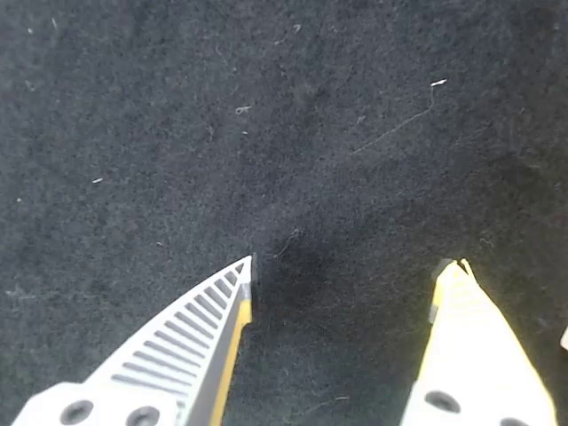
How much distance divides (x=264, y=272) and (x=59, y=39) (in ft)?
0.35

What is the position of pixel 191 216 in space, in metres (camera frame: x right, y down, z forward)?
(-0.032, 0.001, 0.141)

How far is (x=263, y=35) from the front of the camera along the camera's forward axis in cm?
13.6

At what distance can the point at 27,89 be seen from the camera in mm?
140

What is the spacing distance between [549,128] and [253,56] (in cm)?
10.3

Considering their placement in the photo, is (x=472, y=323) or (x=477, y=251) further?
(x=477, y=251)

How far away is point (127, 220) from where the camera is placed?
0.464ft

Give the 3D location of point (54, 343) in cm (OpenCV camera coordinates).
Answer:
(-8.2, 4.6, 14.4)

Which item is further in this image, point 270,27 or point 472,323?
point 270,27

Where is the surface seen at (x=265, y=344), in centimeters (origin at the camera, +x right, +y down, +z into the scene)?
(-0.6, 4.6, 14.2)

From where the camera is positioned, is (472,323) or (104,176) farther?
(104,176)

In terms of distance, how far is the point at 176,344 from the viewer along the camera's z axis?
0.09m

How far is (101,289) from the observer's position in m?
0.14

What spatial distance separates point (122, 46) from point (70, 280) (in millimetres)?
84

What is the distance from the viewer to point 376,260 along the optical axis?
0.457 ft

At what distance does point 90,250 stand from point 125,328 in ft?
0.10

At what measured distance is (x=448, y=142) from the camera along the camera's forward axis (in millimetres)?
136

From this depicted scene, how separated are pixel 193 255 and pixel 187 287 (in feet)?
0.04

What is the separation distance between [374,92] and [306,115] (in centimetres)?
2.4

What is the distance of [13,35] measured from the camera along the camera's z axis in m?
0.14

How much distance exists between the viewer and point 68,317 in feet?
0.47
